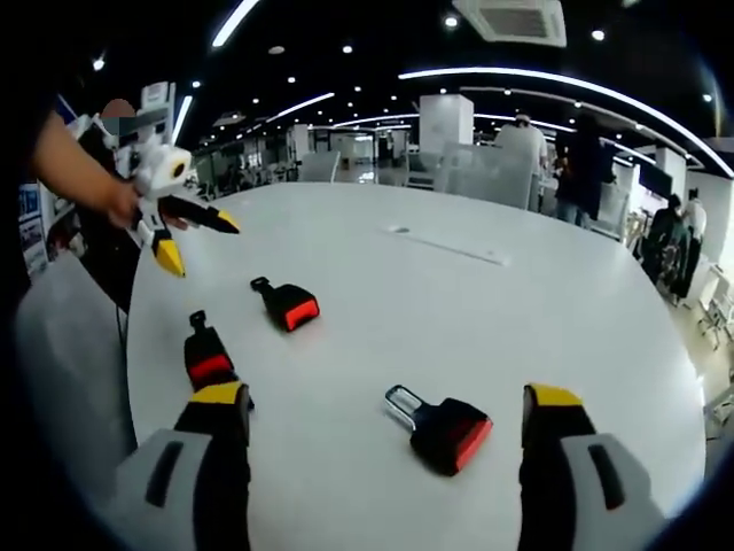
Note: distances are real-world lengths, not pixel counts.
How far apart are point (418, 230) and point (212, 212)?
462 millimetres

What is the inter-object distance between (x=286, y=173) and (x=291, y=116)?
2.250 meters

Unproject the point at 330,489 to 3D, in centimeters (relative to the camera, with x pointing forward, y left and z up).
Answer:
(12.5, 3.2, -14.8)

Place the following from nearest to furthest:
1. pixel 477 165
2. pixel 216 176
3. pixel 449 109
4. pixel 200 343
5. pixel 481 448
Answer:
pixel 481 448, pixel 200 343, pixel 477 165, pixel 449 109, pixel 216 176

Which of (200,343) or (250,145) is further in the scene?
(250,145)

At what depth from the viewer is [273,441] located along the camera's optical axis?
156 millimetres

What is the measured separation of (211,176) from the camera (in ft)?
16.382

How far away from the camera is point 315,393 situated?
204 mm

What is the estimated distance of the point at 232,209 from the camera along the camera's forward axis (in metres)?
0.996

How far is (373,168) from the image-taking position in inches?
227.59

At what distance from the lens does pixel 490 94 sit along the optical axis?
377.4 centimetres

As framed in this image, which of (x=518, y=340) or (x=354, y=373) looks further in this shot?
(x=518, y=340)

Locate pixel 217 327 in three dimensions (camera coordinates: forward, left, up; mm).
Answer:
(275, 215, -61)

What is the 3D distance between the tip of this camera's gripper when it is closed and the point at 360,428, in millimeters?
76

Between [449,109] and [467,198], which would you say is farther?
[449,109]

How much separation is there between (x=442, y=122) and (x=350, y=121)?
315.4 centimetres

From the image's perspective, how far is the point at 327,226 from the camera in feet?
2.057

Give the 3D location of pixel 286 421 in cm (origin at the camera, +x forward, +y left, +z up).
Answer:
(17.4, 7.7, -12.0)

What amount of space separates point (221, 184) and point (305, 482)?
699.2 centimetres

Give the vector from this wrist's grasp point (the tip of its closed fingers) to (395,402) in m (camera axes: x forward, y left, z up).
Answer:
(0.061, -0.012, -0.039)

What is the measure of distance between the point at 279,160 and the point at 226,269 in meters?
6.589

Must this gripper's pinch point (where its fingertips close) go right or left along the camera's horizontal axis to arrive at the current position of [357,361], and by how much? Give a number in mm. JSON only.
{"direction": "left", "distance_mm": 23}

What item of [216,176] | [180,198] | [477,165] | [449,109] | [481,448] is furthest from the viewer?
[216,176]

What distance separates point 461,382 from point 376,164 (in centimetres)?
637.3

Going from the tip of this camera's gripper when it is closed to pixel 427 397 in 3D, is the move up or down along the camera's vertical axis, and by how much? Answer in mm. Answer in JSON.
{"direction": "down", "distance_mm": 42}

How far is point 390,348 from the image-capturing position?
9.99 inches

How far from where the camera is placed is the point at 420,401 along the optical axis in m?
0.180
